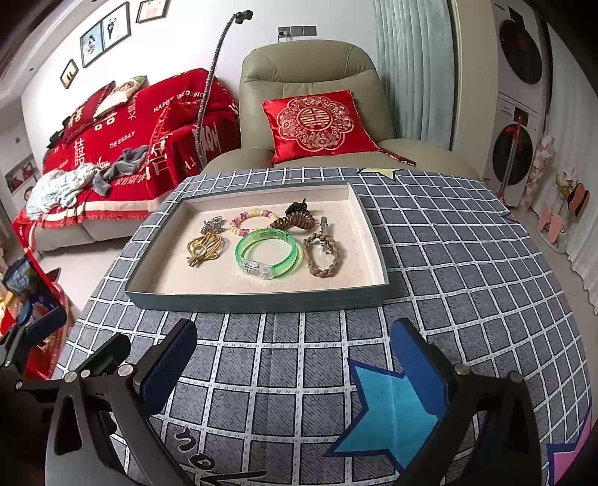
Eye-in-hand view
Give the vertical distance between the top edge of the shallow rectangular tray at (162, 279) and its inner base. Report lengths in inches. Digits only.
1.2
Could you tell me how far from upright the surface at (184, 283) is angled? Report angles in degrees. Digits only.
89
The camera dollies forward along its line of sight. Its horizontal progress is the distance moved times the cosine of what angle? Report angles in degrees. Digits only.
40
